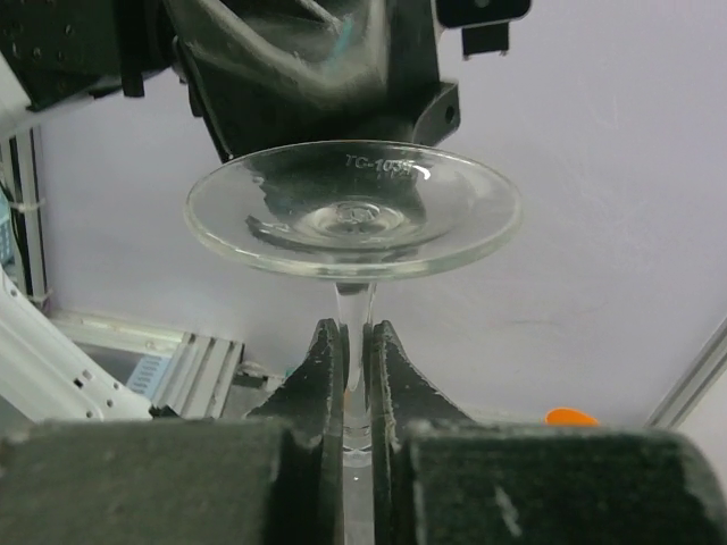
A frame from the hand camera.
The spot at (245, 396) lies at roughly 674 mm from the camera.
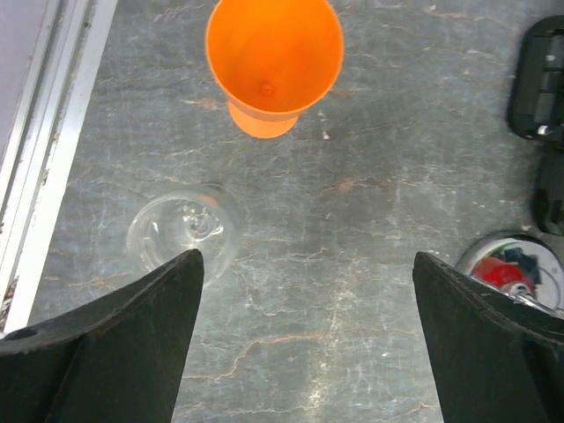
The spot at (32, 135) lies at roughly 402 mm from the camera.
